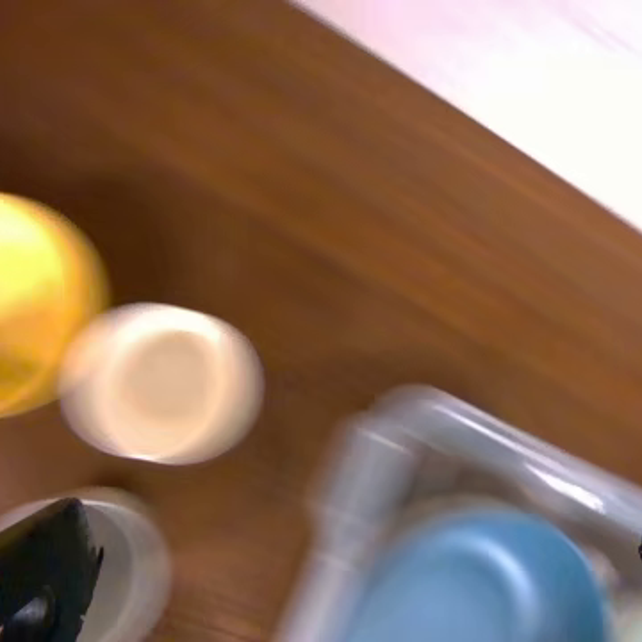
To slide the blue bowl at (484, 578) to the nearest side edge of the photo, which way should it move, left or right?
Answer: right
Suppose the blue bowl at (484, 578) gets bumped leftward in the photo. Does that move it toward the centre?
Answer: yes
